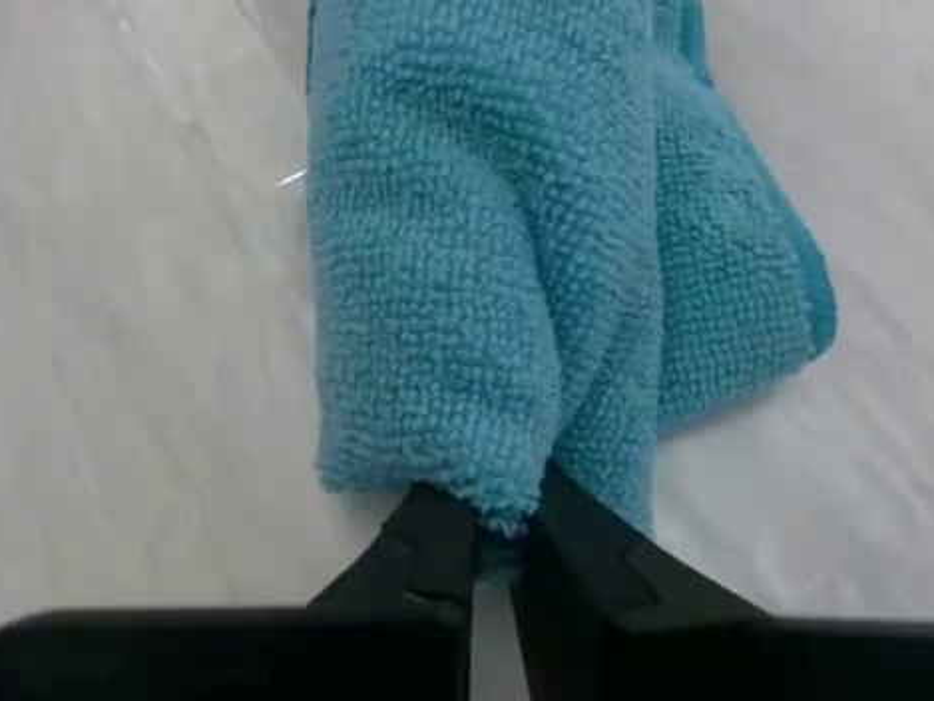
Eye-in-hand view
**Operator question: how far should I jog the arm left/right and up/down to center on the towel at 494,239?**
0.002 metres to the left, 0.038 metres up

